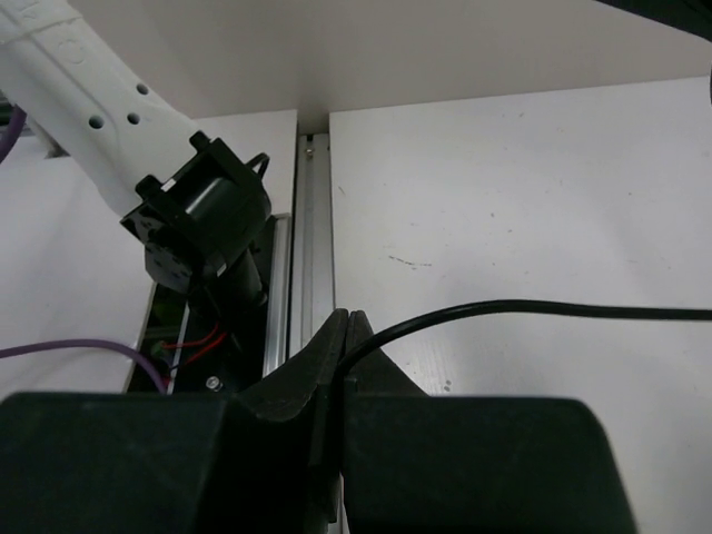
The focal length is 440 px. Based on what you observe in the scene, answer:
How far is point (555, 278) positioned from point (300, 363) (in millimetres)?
341

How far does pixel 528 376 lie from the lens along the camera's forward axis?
32.9 cm

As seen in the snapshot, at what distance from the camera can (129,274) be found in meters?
0.419

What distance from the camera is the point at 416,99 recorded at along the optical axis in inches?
22.25

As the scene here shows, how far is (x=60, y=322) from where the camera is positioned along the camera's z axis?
0.389 m

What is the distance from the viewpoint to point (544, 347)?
343 mm

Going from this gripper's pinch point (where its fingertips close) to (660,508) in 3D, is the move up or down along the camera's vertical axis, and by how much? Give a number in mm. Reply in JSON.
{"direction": "down", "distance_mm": 134}

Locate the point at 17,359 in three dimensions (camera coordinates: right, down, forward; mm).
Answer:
(-298, 82, 369)

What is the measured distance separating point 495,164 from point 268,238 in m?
0.261

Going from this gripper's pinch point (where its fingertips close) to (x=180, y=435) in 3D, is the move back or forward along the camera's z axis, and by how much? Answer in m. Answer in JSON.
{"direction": "back", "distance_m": 0.118}

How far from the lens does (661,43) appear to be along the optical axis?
0.529 metres

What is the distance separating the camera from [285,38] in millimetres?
495

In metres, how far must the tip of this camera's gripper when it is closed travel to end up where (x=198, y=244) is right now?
0.156

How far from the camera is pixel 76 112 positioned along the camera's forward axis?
0.234 m

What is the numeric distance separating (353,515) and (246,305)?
351 mm

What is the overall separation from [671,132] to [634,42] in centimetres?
12.4

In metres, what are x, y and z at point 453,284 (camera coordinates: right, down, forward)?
(0.078, 0.018, 0.388)

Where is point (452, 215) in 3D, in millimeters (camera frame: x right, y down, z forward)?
(87, -49, 440)

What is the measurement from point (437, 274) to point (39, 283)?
38.4cm

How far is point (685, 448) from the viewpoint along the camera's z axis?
0.951ft

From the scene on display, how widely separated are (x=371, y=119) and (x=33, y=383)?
445 millimetres

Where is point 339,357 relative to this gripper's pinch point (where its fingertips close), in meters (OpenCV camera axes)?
(0.000, 0.002, -0.050)

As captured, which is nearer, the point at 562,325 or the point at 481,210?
the point at 562,325

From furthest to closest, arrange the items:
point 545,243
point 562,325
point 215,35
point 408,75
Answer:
point 408,75 → point 215,35 → point 545,243 → point 562,325

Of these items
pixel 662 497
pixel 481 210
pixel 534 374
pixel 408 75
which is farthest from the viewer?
pixel 408 75

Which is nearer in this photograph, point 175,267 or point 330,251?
point 175,267

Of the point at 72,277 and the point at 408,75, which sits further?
the point at 408,75
